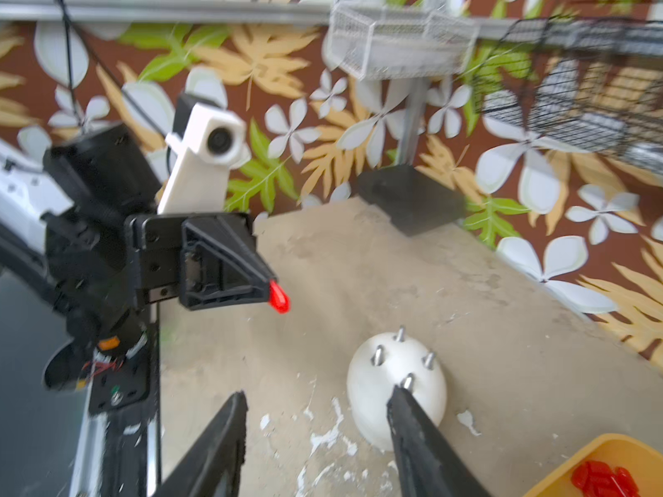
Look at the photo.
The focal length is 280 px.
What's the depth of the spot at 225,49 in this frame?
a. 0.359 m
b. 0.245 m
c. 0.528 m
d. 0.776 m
c. 0.528 m
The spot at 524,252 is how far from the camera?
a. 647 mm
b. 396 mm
a. 647 mm
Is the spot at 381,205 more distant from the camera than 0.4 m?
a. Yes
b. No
a. Yes
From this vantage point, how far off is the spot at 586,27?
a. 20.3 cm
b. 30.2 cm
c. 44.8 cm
c. 44.8 cm
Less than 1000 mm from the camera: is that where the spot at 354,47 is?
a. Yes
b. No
a. Yes
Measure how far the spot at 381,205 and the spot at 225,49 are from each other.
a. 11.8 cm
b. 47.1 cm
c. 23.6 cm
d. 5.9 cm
b. 47.1 cm
